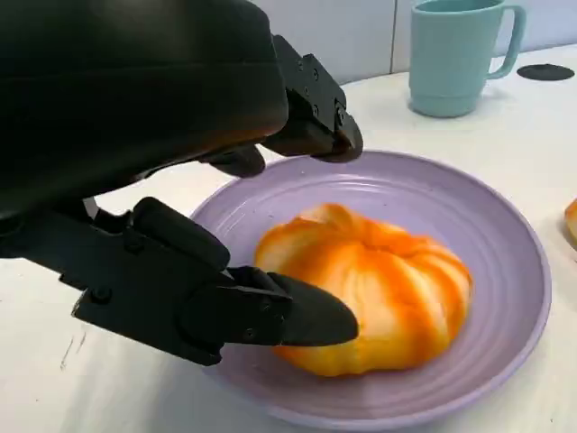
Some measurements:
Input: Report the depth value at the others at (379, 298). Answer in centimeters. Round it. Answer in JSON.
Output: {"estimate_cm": 14}
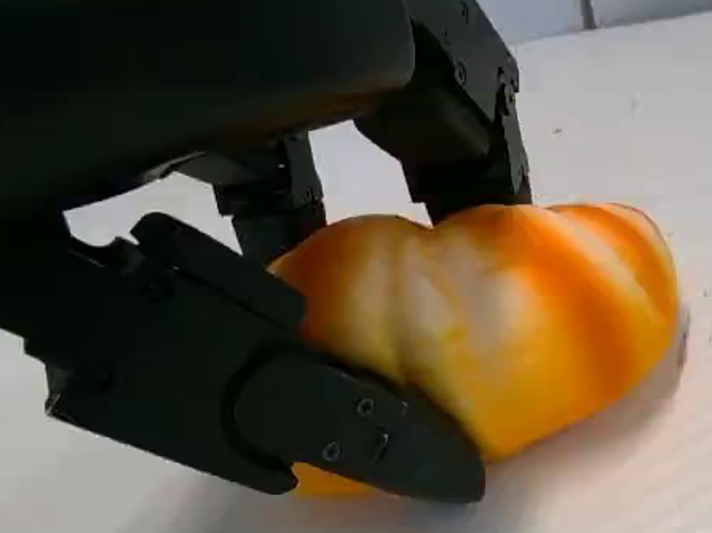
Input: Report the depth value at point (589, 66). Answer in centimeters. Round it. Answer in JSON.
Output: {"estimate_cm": 33}
